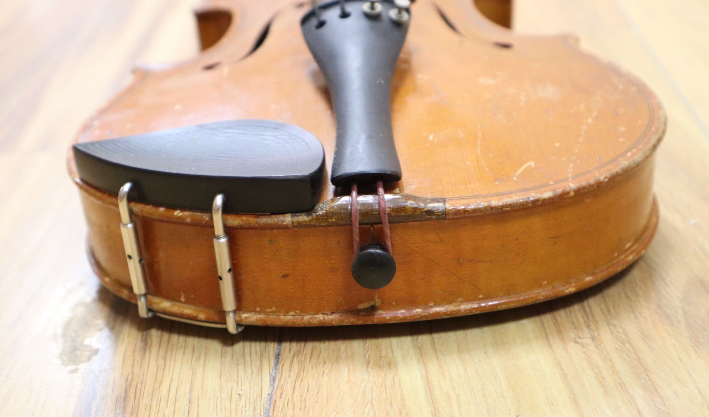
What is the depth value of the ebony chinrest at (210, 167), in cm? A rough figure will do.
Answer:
34 cm
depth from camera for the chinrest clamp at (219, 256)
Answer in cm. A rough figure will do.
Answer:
34 cm
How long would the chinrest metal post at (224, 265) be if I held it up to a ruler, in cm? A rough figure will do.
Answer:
5 cm
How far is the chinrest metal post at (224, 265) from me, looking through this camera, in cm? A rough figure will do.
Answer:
35 cm
